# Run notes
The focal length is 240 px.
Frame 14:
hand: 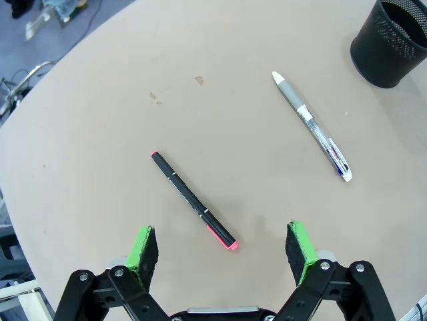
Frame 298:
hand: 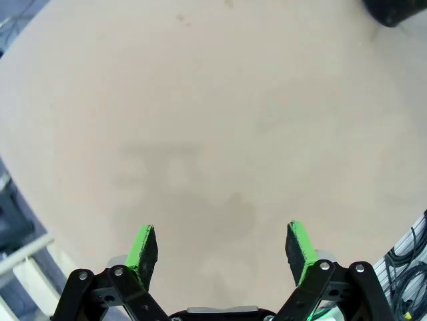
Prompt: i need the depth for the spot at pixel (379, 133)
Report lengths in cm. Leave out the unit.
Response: 25.6

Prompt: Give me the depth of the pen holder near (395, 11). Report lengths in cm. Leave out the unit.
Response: 19.5

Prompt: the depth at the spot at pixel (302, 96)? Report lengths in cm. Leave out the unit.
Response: 25.1

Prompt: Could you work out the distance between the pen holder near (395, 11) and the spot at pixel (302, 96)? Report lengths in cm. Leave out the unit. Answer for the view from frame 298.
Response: 18.4

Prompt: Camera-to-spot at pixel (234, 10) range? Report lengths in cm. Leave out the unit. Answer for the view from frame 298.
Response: 23.7

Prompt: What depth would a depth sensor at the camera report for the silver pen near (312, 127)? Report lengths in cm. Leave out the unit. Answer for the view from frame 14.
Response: 23.5

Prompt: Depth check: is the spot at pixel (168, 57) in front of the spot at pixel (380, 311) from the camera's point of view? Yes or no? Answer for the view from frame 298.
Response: No

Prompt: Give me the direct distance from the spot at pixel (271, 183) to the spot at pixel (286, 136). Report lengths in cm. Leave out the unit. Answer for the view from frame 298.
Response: 5.4

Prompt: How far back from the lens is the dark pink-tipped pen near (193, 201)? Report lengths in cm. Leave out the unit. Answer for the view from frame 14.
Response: 24.2

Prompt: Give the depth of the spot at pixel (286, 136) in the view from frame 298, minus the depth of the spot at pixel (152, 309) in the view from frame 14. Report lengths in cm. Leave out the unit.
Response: 17.9

